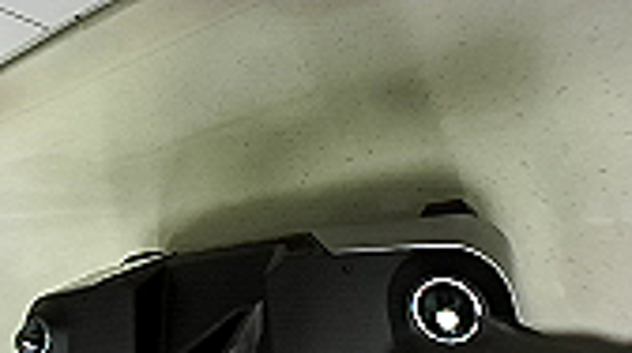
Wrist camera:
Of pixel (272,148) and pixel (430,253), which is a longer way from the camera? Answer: Pixel (272,148).
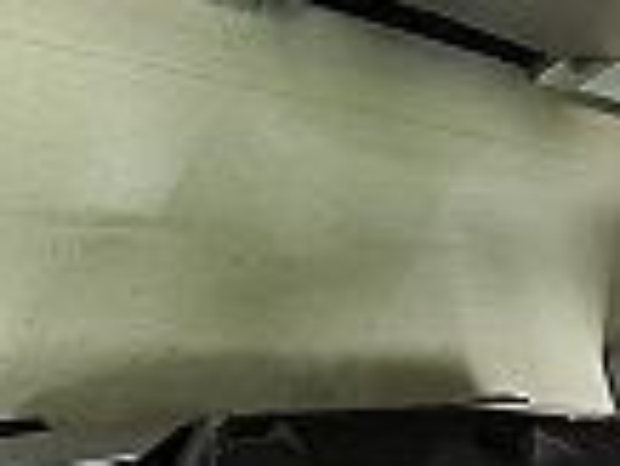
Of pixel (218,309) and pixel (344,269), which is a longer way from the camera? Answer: Pixel (344,269).
